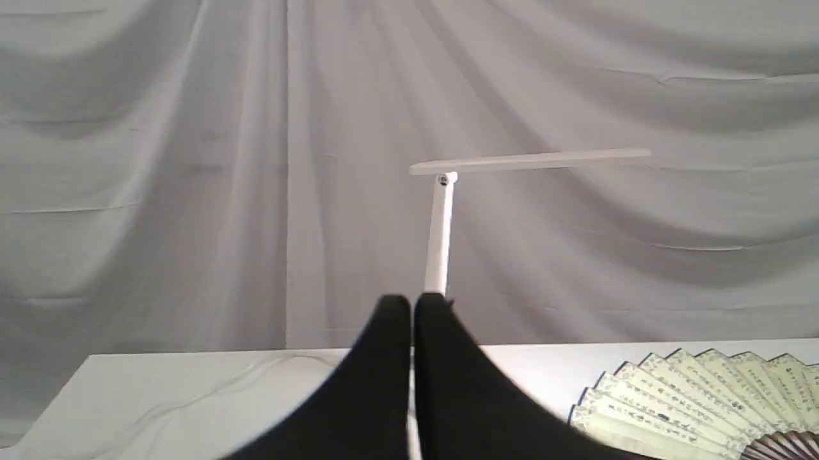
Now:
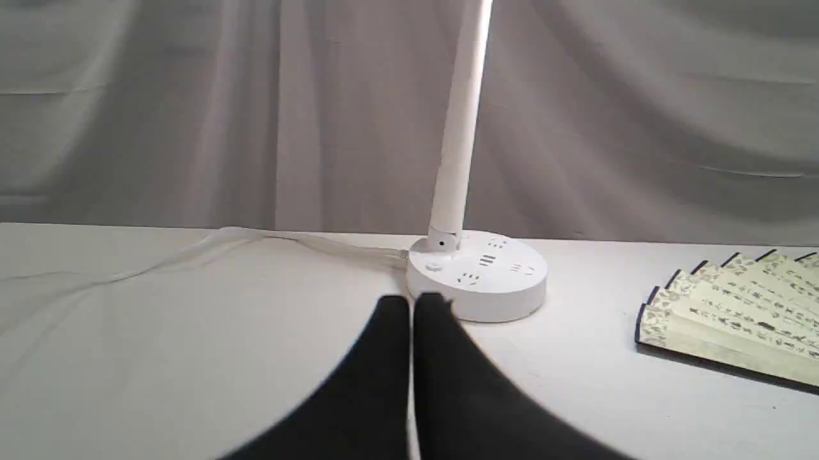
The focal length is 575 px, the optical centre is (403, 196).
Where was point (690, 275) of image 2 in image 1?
[612, 375]
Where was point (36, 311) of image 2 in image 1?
[137, 433]
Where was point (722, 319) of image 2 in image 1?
[630, 413]
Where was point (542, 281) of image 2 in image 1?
hidden
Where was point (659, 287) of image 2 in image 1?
[588, 388]
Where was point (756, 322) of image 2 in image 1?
[656, 414]
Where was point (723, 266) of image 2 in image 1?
[640, 364]
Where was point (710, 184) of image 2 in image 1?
[664, 259]
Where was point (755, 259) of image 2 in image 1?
[664, 358]
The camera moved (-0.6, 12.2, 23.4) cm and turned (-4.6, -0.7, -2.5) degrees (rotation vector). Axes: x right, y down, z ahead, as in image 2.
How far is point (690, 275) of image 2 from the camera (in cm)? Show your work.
Same point in image 1: (612, 375)
Lens distortion: small
Corrected for the turn = (612, 375) rotated by (4.6, 0.7, 2.5) degrees = (608, 335)
Shift in x = 608 - 690 = -82 px
Pixels from centre = 608 - 403 = 205 px
Depth = (focal length * move right - pixels from centre * move ahead) / shift = (575 * (-0.6) - 205 * 23.4) / (-82) = (-345 - 4797) / (-82) = -5142 / (-82) = 62.7 cm
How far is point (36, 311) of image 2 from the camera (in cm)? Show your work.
Same point in image 1: (137, 433)
Lens distortion: small
Corrected for the turn = (137, 433) rotated by (4.6, 0.7, 2.5) degrees = (144, 368)
Shift in x = 144 - 36 = 108 px
Pixels from centre = 144 - 403 = -259 px
Depth = (focal length * move right - pixels from centre * move ahead) / shift = (575 * (-0.6) - (-259) * 23.4) / 108 = (-345 - (-6060.6)) / 108 = 5715.6 / 108 = 52.9 cm
